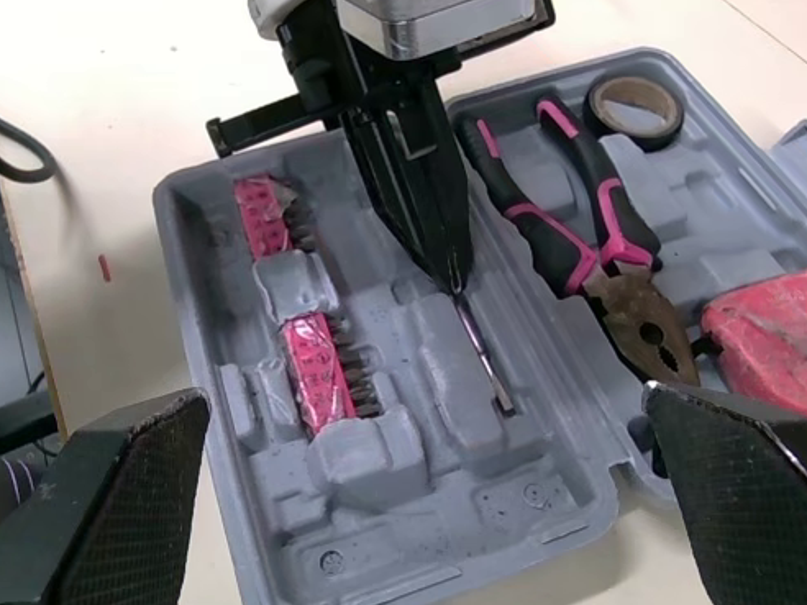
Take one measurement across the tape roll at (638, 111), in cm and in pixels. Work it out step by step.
True span ~ 4.4 cm
Opposite edges: (588, 95), (682, 126)
Span in the image = sqrt((682 - 588)**2 + (126 - 95)**2) = 99 px
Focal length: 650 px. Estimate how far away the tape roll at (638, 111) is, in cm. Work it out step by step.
Distance = focal length * true span / span in the image = 650 * 4.4 / 99 = 28.9 cm
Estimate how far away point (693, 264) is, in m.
0.252
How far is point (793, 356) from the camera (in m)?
0.219
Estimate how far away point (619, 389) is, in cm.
22.3
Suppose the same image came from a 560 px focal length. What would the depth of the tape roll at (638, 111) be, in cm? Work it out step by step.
Distance = focal length * true span / span in the image = 560 * 4.4 / 99 = 24.9 cm
